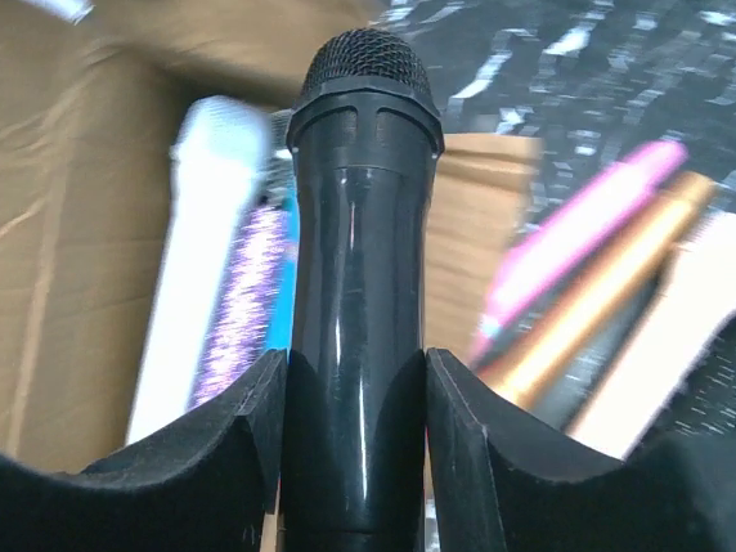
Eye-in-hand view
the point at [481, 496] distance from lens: 0.073 m.
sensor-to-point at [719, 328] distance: 0.323 m.
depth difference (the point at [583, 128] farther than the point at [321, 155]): 0.246 m.
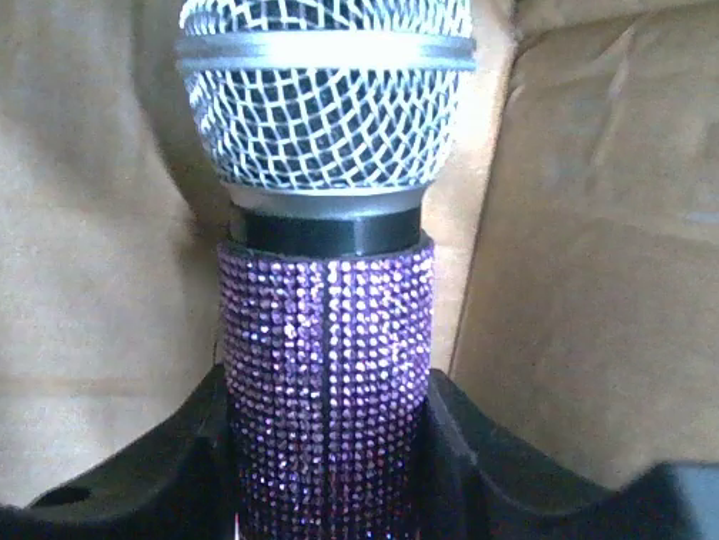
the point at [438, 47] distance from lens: 0.091 m.
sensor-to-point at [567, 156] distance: 0.161 m.
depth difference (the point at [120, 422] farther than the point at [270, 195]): 0.084 m.
